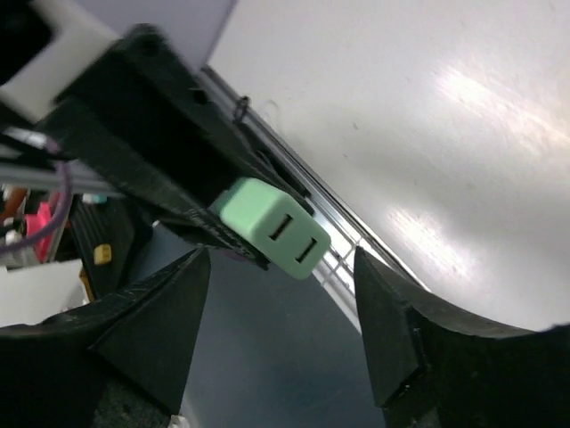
- end effector tip to the plug at [264, 214] distance: 2 cm.
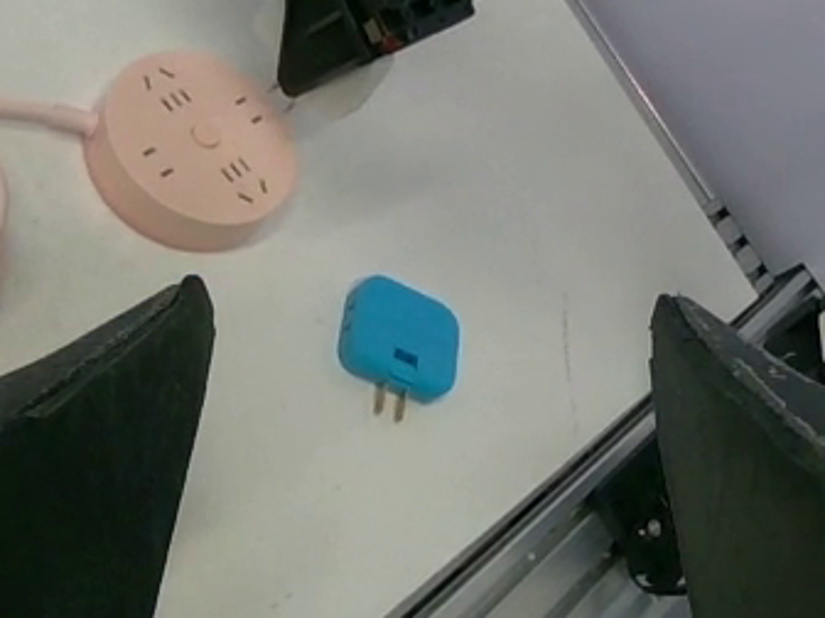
- end effector tip to the blue plug at [398, 332] distance: 36 cm.
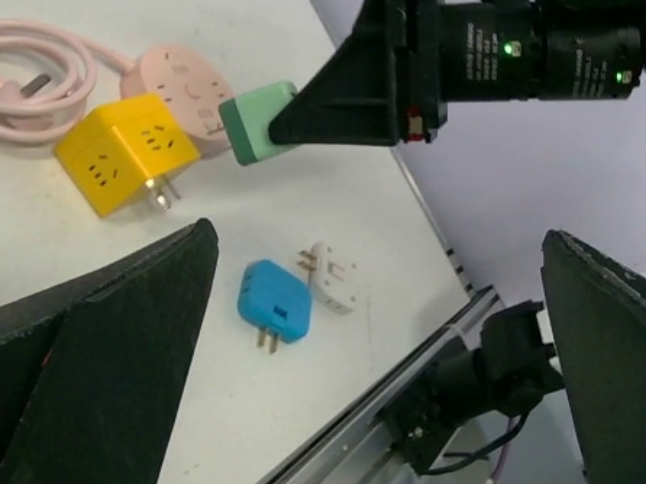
- end effector tip to the pink round socket at [173, 73] distance: 40 cm.
